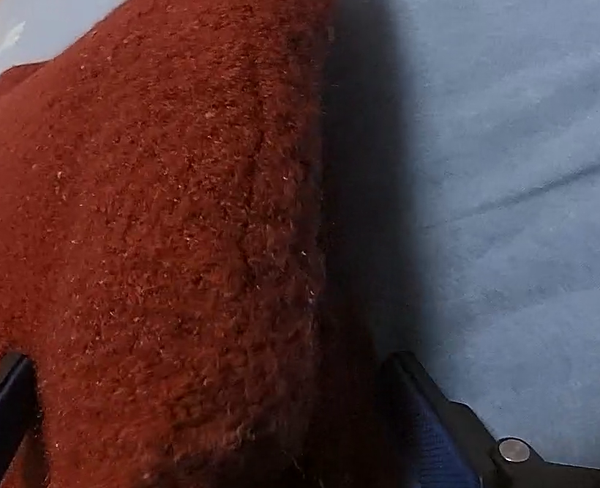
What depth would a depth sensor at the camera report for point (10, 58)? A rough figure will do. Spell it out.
Forty-six centimetres.
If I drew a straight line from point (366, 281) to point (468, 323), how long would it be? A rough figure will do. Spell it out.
Three centimetres.
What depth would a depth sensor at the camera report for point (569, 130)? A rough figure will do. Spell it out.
Eleven centimetres.
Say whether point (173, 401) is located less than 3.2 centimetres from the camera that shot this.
No.
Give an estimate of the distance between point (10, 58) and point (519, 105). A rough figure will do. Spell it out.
Fifty-nine centimetres.
